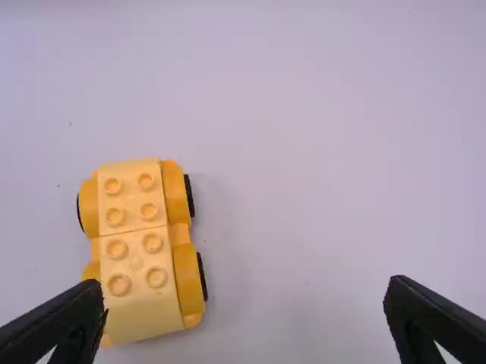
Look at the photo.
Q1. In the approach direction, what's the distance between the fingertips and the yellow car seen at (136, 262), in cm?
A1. 3.7 cm

